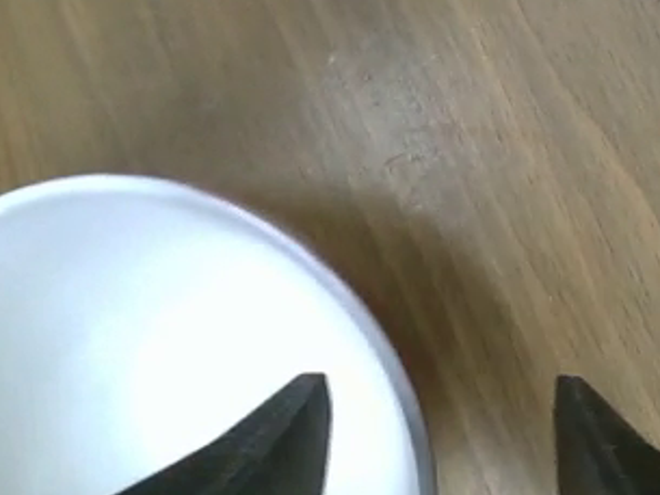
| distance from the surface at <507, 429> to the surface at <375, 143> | 0.08 meters |
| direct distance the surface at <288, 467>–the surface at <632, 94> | 0.12 meters |
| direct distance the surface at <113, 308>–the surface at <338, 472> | 0.06 meters |
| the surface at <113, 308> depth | 0.20 meters |
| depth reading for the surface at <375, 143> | 0.20 meters |
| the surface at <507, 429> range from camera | 0.20 meters |
